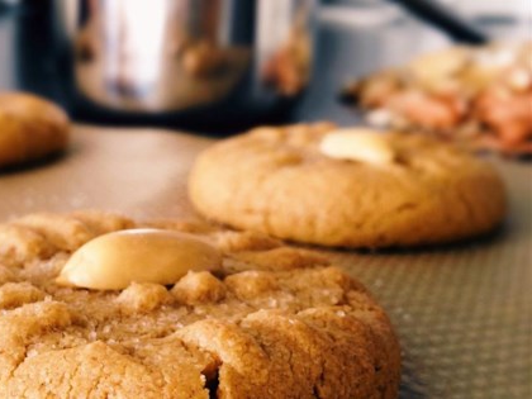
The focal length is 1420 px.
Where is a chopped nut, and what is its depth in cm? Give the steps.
Location: (357, 146)
Edges: (321, 142), (393, 151)
Span in the image = sqrt((393 - 321)^2 + (151 - 142)^2) = 73 px
Physical span: about 1.6 cm
Distance = focal length * physical span / span in the image = 1420 * 1.6 / 73 = 31.1 cm
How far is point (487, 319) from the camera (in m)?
0.271
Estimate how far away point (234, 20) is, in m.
0.368
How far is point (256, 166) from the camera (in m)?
0.308
